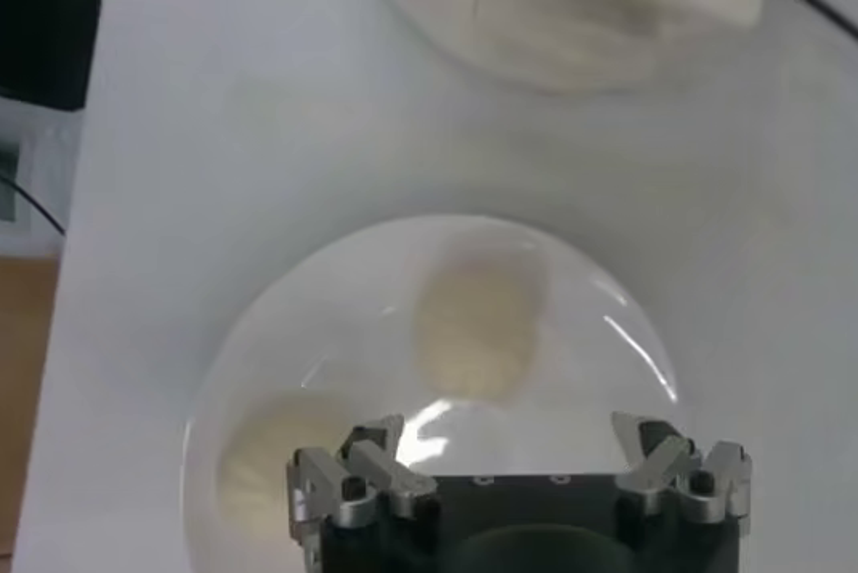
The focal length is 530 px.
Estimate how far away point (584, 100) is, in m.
0.352
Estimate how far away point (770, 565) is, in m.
0.378
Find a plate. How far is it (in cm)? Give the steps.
Position in the image: (594, 369)
Edge pixels: (190, 457), (633, 300)
Span in the image = √((633 − 190)² + (457 − 300)²) = 470 px
Actual span ≈ 27.8 cm
Distance from the camera = focal length × actual span / span in the image = 530 × 27.8 / 470 = 31.3 cm
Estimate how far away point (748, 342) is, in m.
0.375
